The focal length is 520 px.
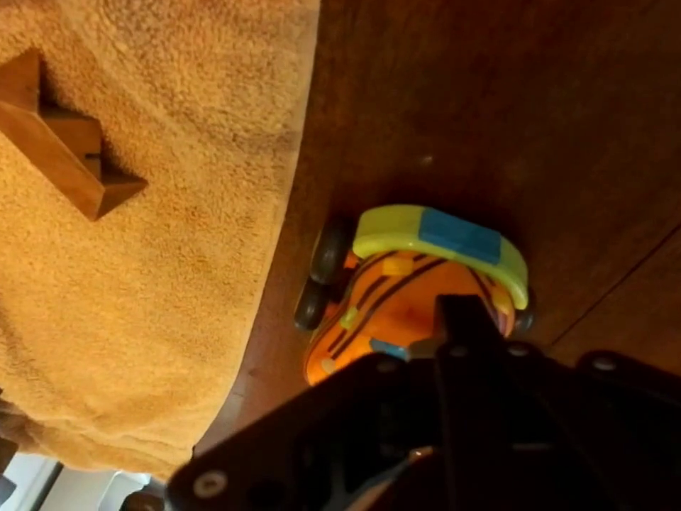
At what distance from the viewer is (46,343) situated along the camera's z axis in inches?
14.31

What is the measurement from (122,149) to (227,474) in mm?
166

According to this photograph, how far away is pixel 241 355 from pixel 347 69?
21.9 centimetres

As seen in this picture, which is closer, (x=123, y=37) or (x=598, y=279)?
(x=123, y=37)

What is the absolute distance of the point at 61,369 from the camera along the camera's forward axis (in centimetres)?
39.2

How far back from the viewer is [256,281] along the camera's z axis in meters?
0.273

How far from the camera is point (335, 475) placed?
0.104m

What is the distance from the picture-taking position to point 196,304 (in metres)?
0.298

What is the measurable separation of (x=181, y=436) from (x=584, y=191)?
0.409 m

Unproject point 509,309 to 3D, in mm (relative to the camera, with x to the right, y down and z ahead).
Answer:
(64, 20, 193)

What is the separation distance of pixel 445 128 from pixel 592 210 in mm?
67

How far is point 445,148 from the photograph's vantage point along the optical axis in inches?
7.55

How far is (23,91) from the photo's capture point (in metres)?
0.183

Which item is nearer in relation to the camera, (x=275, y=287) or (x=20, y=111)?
(x=20, y=111)

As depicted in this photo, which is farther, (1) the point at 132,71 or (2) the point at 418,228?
(2) the point at 418,228

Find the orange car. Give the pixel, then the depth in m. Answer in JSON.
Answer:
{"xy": [399, 305], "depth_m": 0.187}

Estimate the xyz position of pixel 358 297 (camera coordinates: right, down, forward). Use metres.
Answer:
(0.007, 0.016, 0.200)

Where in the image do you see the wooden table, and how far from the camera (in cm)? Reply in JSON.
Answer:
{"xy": [550, 121], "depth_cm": 17.4}

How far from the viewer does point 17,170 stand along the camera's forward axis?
9.33 inches
